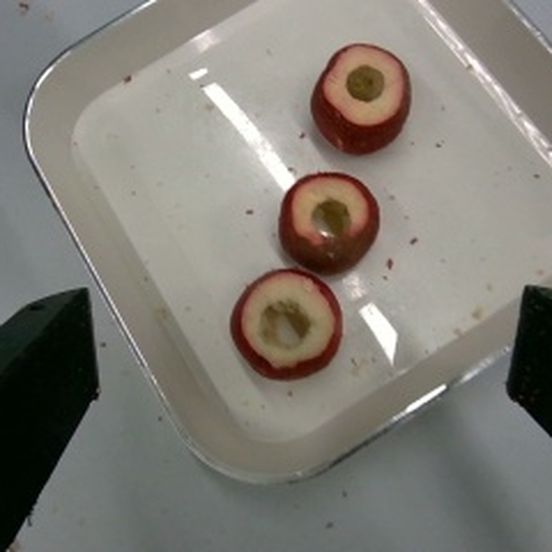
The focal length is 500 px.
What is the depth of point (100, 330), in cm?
16.1
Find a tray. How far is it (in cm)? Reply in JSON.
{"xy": [173, 141], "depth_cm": 16.9}
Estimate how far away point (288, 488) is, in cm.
14.6
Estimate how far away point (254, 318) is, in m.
0.134
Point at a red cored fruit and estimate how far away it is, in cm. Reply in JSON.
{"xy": [286, 316], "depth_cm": 13.7}
